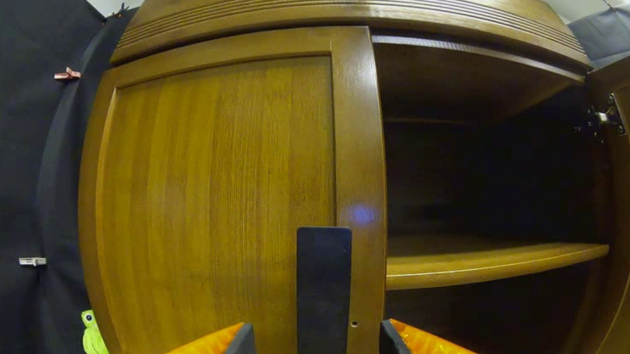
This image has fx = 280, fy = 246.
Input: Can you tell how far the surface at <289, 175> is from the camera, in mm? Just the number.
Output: 195
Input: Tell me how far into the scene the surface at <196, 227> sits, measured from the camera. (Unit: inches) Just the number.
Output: 7.6
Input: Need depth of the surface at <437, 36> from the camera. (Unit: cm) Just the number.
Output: 21.0
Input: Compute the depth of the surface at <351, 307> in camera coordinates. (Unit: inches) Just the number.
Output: 6.8
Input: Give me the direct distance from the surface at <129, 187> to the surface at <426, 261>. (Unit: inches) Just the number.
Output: 10.9
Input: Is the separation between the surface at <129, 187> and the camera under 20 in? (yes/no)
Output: Yes.
